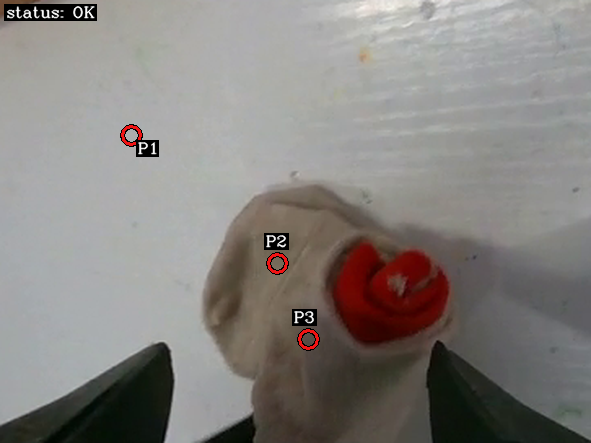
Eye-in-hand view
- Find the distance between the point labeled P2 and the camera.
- Around 19 cm.
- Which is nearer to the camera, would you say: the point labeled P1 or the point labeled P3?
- The point labeled P3.
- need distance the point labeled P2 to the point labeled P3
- Around 3 cm.
